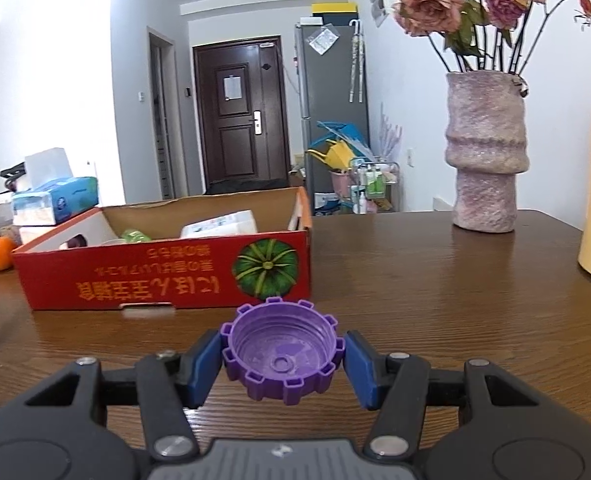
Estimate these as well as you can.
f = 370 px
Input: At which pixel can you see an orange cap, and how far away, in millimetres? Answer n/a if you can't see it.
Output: n/a
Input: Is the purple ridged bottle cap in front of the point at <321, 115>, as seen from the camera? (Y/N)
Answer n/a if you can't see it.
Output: Y
